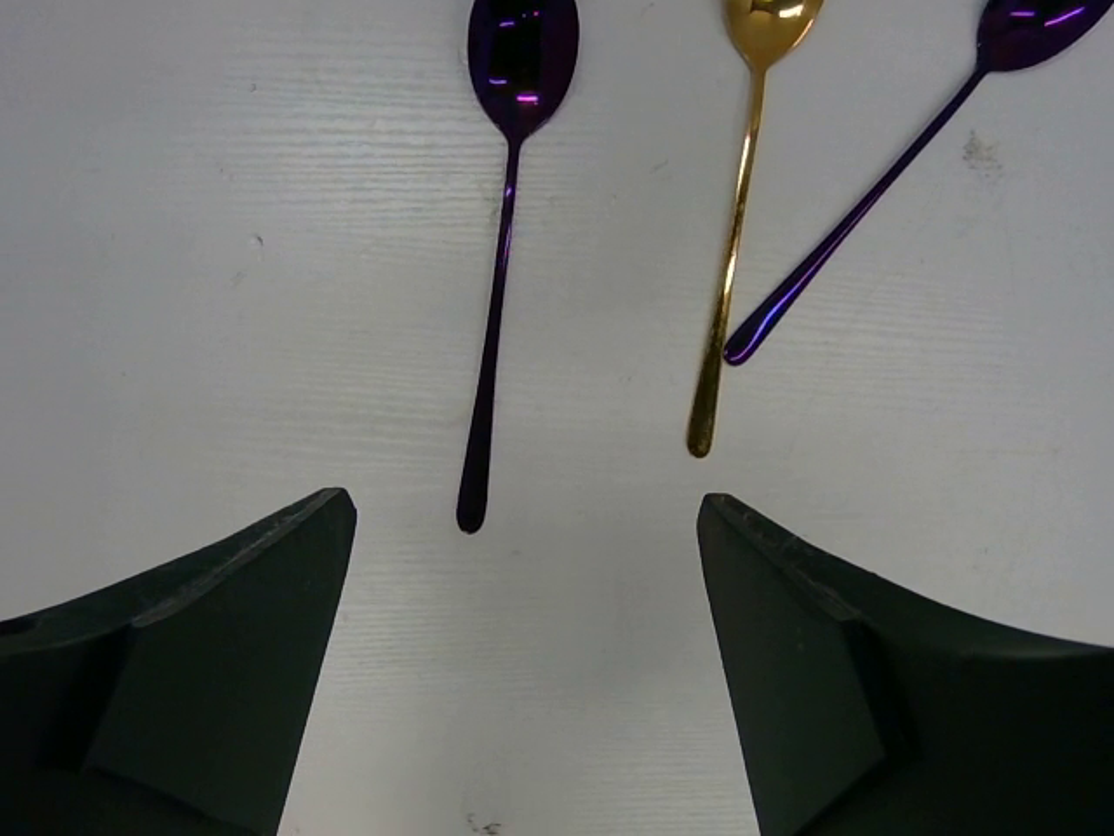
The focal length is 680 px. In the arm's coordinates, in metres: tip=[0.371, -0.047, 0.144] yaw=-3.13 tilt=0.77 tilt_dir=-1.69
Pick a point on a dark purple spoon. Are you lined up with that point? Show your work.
Dark purple spoon: pixel (1022, 33)
Where the gripper would land if it went straight down: (497, 434)
Gap right in the picture ≈ 0.197 m
Gap up in the picture ≈ 0.154 m
Picture right, in the arm's axes = (cos(yaw), sin(yaw)) = (cos(-3.13), sin(-3.13)) = (-1.000, -0.012)
Picture up, in the arm's axes = (-sin(yaw), cos(yaw)) = (0.012, -1.000)
Move = gap right · picture right + gap up · picture up = 0.197 · (-1.000, -0.012) + 0.154 · (0.012, -1.000) = (-0.195, -0.156) m
New position = tip + move = (0.371, -0.047) + (-0.195, -0.156) = (0.176, -0.203) m
Length of the move = √((-0.195)² + (-0.156)²) = 0.250 m
Lined up (within 0.02 m)? 0.250 ≥ 0.02, so no
